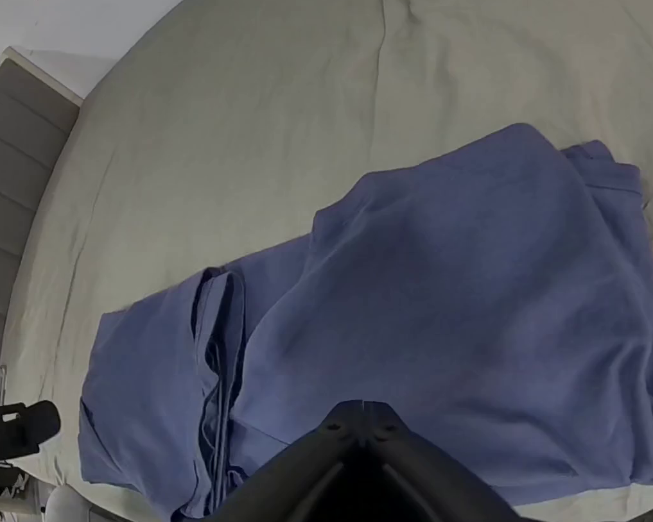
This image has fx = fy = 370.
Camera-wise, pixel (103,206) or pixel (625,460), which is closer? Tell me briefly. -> Pixel (625,460) is nearer the lens.
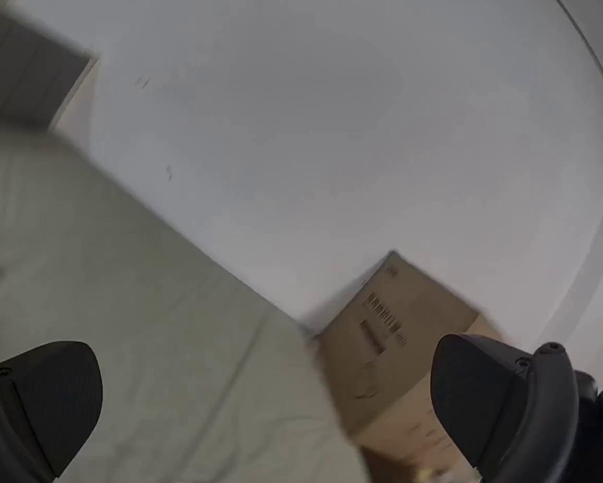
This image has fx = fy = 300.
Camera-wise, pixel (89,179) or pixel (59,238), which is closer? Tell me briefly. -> Pixel (59,238) is nearer the lens.
